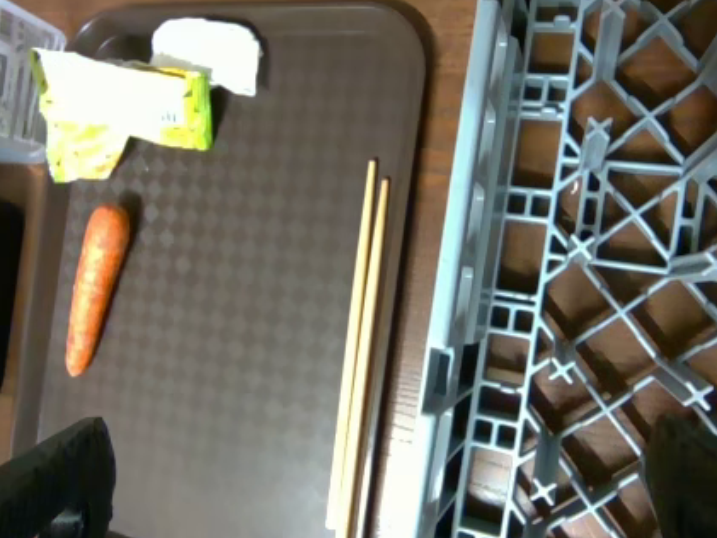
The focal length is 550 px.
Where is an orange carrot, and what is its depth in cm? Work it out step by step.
Position in the image: (106, 244)
Opposite edges: (76, 375), (114, 207)
Apparent span = √((114 - 76)² + (375 - 207)²) = 172 px
True span ≈ 13.3 cm
Distance = focal length · true span / apparent span = 550 · 13.3 / 172 = 42.5 cm
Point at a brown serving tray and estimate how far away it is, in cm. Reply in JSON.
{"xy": [208, 383], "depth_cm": 39.4}
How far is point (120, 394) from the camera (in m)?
0.418
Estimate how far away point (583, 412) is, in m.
0.317
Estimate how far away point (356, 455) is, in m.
0.353
